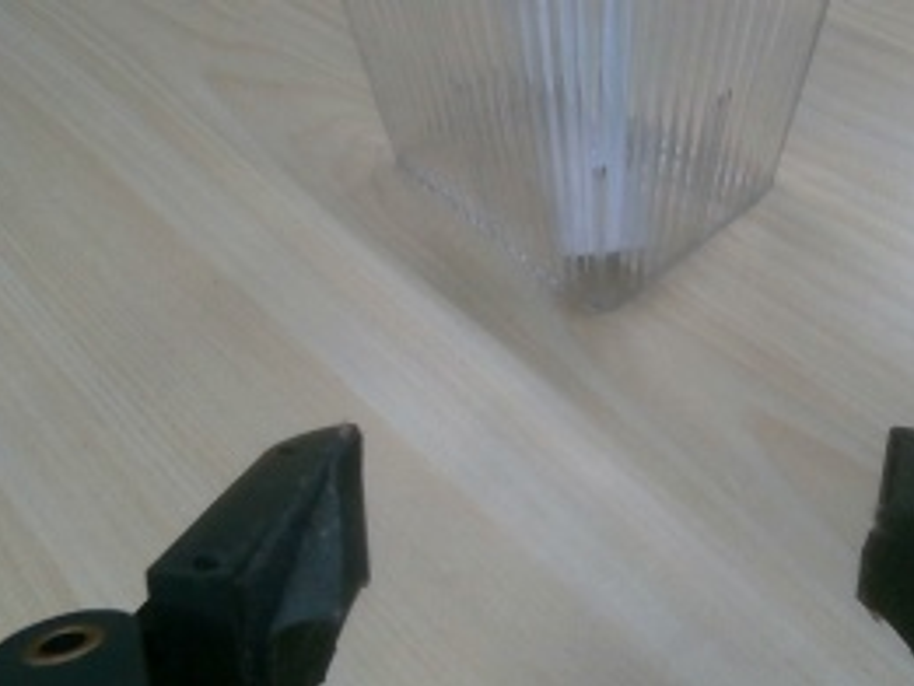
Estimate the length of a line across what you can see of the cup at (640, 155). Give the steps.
Real span ≈ 11.7 cm
Endpoints: (393, 155), (779, 155)
Apparent span = 779 - 393 = 386 px
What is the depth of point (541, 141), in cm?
17.3
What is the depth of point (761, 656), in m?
0.165
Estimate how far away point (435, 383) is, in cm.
20.5
